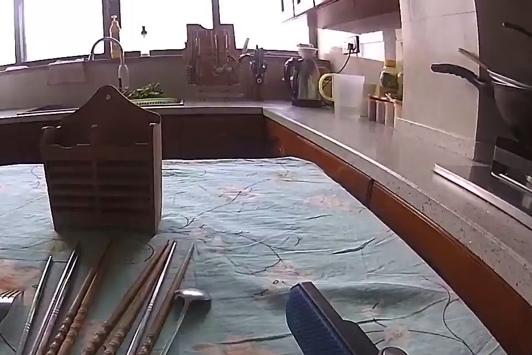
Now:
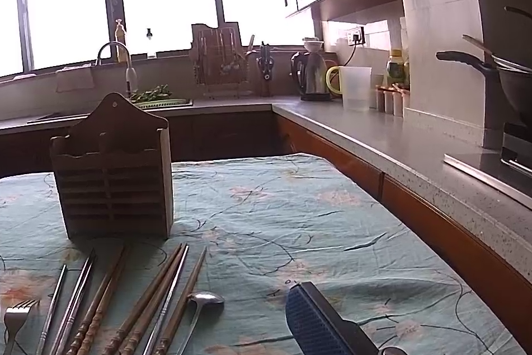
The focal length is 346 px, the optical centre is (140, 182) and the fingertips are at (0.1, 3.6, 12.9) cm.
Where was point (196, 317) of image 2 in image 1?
[182, 314]
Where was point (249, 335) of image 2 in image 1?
[236, 334]
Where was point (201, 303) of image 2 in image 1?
[188, 300]
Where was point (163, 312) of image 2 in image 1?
[150, 307]
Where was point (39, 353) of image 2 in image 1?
[23, 344]
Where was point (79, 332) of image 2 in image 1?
[64, 325]
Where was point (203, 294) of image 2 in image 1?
[190, 291]
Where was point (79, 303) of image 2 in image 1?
[64, 295]
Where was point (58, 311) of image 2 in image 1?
[42, 302]
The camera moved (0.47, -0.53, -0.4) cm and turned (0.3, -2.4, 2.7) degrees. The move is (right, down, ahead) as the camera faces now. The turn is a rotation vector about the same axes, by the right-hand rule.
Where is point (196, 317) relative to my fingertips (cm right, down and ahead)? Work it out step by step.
Match in image 1: (182, 314)
Lens distortion: small
Without the rotation = (182, 314) rotated by (-0.3, 2.4, -2.7) degrees = (203, 314)
Shift in x = 203 - 196 = 7 px, too small to triangulate
Depth ~ 27.9 cm
Right of the camera ~ 4.8 cm
Down from the camera ~ 11.7 cm
From the fingertips = (right, down, depth) - fingertips = (4.8, 11.7, 27.9) - (0.1, 3.6, 12.9) = (4.7, 8.1, 15.0) cm
Between the fingers? no
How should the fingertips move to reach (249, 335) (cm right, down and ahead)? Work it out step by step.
Match in image 1: (236, 334)
Lens distortion: too large to triangulate
Depth ~ 25.0 cm
Right of the camera ~ 8.8 cm
Down from the camera ~ 12.4 cm
From the fingertips = (right, down, depth) - fingertips = (8.8, 12.4, 25.0) - (0.1, 3.6, 12.9) = (8.7, 8.8, 12.1) cm
Between the fingers? no
